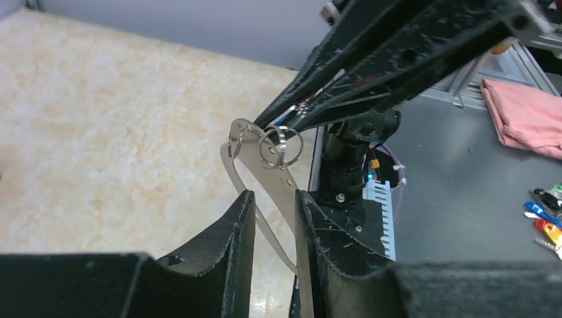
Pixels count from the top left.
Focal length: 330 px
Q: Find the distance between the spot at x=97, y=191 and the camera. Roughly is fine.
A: approx. 0.44 m
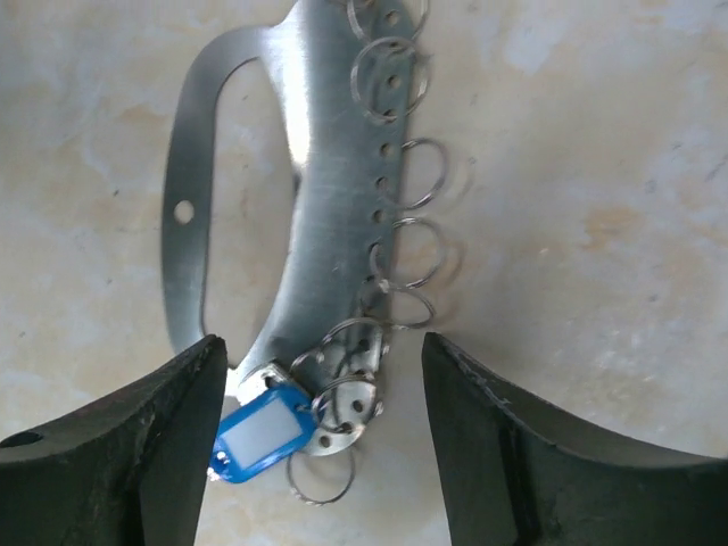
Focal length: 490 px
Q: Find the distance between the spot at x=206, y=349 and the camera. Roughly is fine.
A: approx. 0.12 m
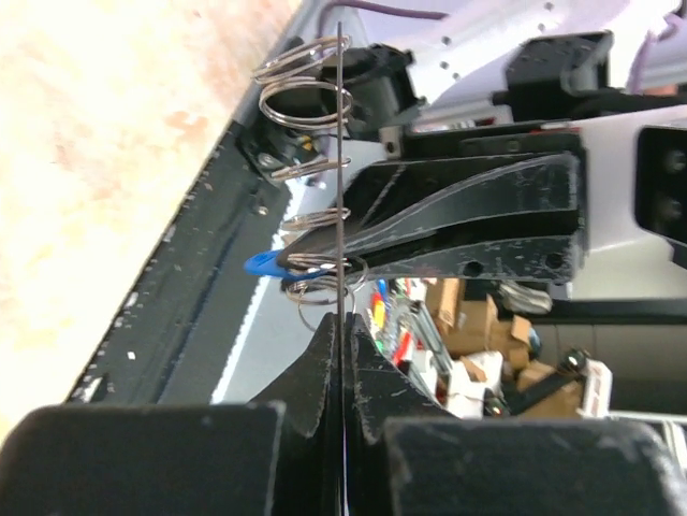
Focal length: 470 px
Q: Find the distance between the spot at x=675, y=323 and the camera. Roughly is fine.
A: approx. 3.14 m
